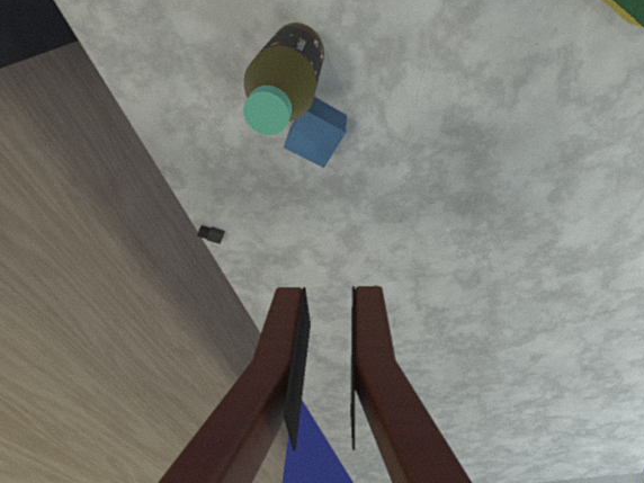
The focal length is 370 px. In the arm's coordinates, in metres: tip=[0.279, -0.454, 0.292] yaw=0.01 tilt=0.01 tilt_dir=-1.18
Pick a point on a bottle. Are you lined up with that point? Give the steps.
Bottle: at (283, 79)
Going straight down, the gripper lands at: (346, 52)
Offset right in the picture ≈ -0.042 m
Offset up in the picture ≈ 0.016 m (as if seen from straight overhead; perspective puts the point's pixel below the landing spot)
Picture right, in the arm's axes = (cos(yaw), sin(yaw)) = (cos(0.01), sin(0.01)) = (1.000, 0.010)
Picture up, in the arm's axes = (-sin(yaw), cos(yaw)) = (-0.010, 1.000)
Move = offset right × picture right + offset up × picture up = -0.042 × (1.000, 0.010) + 0.016 × (-0.010, 1.000) = (-0.042, 0.016) m
Goal = tip + move = (0.279, -0.454) + (-0.042, 0.016) = (0.237, -0.438) m
Distance to move = √((-0.042)² + 0.016²) = 0.045 m
Lined up (within 0.02 m)? 0.045 ≥ 0.02, so no
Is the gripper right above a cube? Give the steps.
Cube: at (316, 133)
Going straight down, the gripper lands at: (346, 52)
Offset right in the picture ≈ -0.034 m
Offset up in the picture ≈ -0.068 m
Picture right, in the arm's axes = (cos(yaw), sin(yaw)) = (cos(0.01), sin(0.01)) = (1.000, 0.010)
Picture up, in the arm's axes = (-sin(yaw), cos(yaw)) = (-0.010, 1.000)
Move = offset right × picture right + offset up × picture up = -0.034 × (1.000, 0.010) + (-0.068) × (-0.010, 1.000) = (-0.033, -0.068) m
Goal = tip + move = (0.279, -0.454) + (-0.033, -0.068) = (0.246, -0.522) m
Distance to move = √((-0.033)² + (-0.068)²) = 0.076 m
Lined up (within 0.02 m)? 0.076 ≥ 0.02, so no
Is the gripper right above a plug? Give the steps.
Plug: at (211, 233)
Going straight down, the gripper lands at: (346, 52)
Offset right in the picture ≈ -0.196 m
Offset up in the picture ≈ -0.229 m
Picture right, in the arm's axes = (cos(yaw), sin(yaw)) = (cos(0.01), sin(0.01)) = (1.000, 0.010)
Picture up, in the arm's axes = (-sin(yaw), cos(yaw)) = (-0.010, 1.000)
Move = offset right × picture right + offset up × picture up = -0.196 × (1.000, 0.010) + (-0.229) × (-0.010, 1.000) = (-0.194, -0.231) m
Goal = tip + move = (0.279, -0.454) + (-0.194, -0.231) = (0.085, -0.685) m
Distance to move = √((-0.194)² + (-0.231)²) = 0.302 m
Lined up (within 0.02 m)? 0.302 ≥ 0.02, so no
